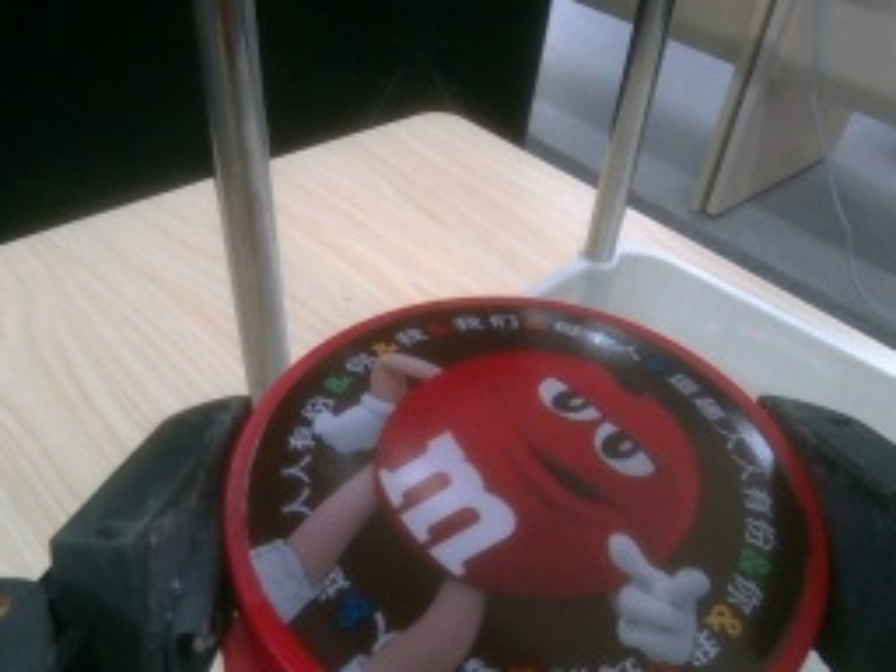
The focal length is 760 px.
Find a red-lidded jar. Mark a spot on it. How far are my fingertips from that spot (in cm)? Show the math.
Where the fingertips would meet: pixel (493, 436), depth ≈ 11.2 cm
Red-lidded jar: pixel (530, 530), depth ≈ 7.9 cm
Forward = object depth − fingertip depth = 7.9 − 11.2 = -3.3 cm
Right of the fingertips ≈ 0.1 cm
Down from the fingertips ≈ 0.8 cm
Straight-line distance = √(forward² + right² + down²) = √((-3.3)² + 0.1² + 0.8²) = 3.4 cm
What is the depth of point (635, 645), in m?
0.072
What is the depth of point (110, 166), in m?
0.726
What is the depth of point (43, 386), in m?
0.346
